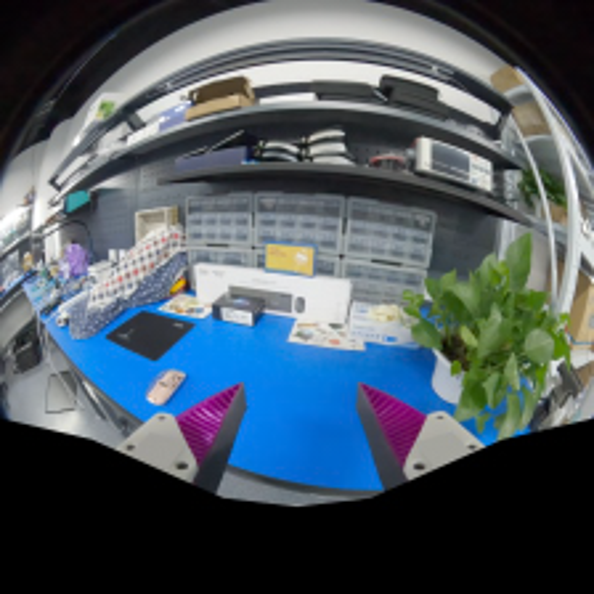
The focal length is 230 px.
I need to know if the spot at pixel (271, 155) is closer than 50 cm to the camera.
no
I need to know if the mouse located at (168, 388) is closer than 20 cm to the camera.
no
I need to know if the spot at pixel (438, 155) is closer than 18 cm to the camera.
no
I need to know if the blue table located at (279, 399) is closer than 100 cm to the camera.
yes
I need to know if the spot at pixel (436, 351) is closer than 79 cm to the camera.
yes
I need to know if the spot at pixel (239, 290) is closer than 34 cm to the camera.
no
